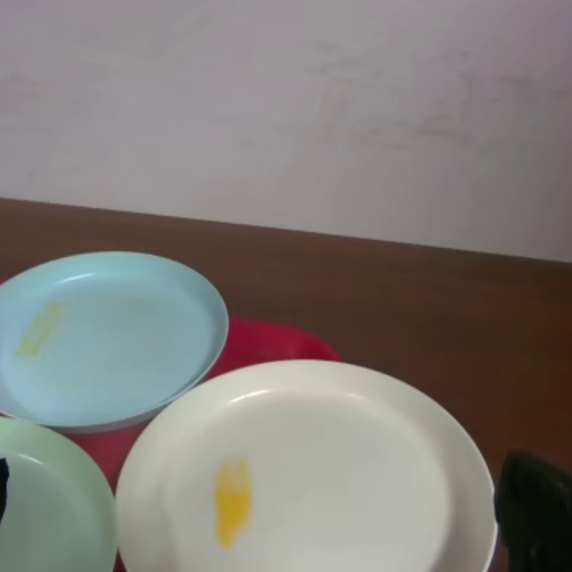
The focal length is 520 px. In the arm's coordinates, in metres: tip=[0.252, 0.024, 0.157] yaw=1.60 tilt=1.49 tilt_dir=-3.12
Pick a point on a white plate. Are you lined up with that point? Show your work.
White plate: at (304, 469)
Going straight down, the gripper lands: below the image
Offset right in the image ~ 0.040 m
Offset up in the image ~ 0.134 m
Image right, in the arm's axes = (cos(yaw), sin(yaw)) = (cos(1.60), sin(1.60)) = (-0.029, 1.000)
Image up, in the arm's axes = (-sin(yaw), cos(yaw)) = (-1.000, -0.029)
Move = offset right * image right + offset up * image up = 0.040 * (-0.029, 1.000) + 0.134 * (-1.000, -0.029) = (-0.135, 0.036) m
Target = tip + move = (0.252, 0.024) + (-0.135, 0.036) = (0.117, 0.060) m
Distance to move = sqrt((-0.135)**2 + 0.036**2) = 0.140 m
Lined up (within 0.02 m)? 0.140 >= 0.02, so no
